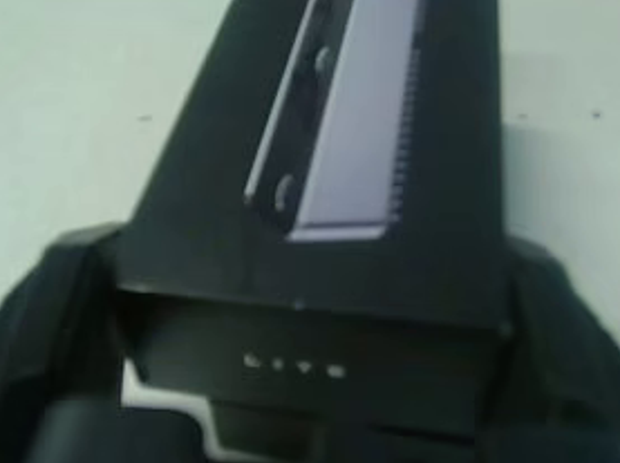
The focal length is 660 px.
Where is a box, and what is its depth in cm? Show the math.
Pixel: (314, 238)
Edges: (157, 166), (501, 189)
Apparent size = sqrt((501 - 157)**2 + (189 - 166)**2) = 345 px
True size ~ 5.3 cm
Depth = focal length * true size / apparent size = 660 * 5.3 / 345 = 10.1 cm
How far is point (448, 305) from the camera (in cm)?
8.8
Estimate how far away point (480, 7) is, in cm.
12.9
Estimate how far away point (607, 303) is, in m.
0.147
